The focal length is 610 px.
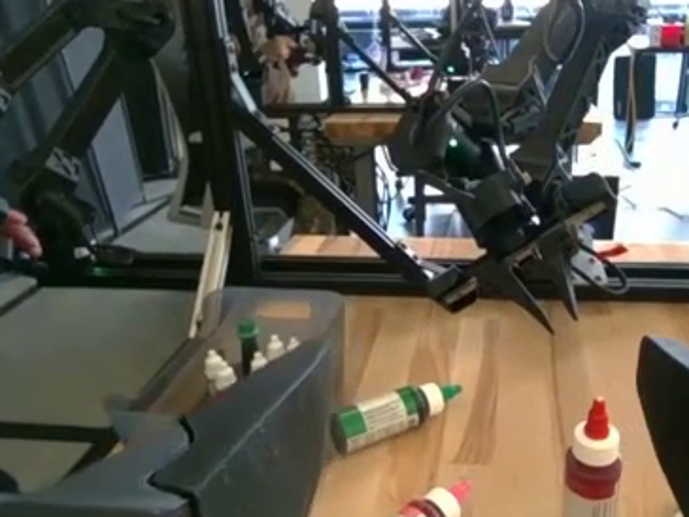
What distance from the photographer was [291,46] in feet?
6.701

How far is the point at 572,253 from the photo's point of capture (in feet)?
1.759

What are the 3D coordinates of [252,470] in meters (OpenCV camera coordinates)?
(-0.011, 0.025, 0.075)

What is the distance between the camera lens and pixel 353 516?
0.445m

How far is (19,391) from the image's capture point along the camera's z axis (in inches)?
85.71

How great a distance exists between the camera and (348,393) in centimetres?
58.1

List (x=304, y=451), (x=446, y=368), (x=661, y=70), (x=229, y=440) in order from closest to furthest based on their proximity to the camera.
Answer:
1. (x=229, y=440)
2. (x=304, y=451)
3. (x=446, y=368)
4. (x=661, y=70)

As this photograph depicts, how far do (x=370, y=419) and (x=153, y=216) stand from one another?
3.388 meters

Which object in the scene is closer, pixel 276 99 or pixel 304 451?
pixel 304 451

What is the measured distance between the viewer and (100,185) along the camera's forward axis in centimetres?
347.7

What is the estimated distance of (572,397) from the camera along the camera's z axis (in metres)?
0.533

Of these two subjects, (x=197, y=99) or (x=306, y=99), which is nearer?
(x=197, y=99)

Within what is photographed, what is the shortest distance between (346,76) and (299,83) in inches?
6.30

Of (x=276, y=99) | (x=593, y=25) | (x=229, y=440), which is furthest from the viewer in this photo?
(x=276, y=99)

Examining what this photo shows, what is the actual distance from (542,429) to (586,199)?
0.677 feet

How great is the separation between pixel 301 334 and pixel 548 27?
0.400m

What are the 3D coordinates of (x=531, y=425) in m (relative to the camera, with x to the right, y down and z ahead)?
(0.160, 0.143, 0.509)

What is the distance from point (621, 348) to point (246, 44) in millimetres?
1654

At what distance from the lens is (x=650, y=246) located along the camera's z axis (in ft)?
2.607

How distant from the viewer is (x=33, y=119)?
313.3 cm

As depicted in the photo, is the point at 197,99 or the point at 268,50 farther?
the point at 268,50

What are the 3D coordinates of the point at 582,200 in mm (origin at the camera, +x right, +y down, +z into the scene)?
(214, -52, 530)

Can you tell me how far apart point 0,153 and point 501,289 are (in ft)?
9.905
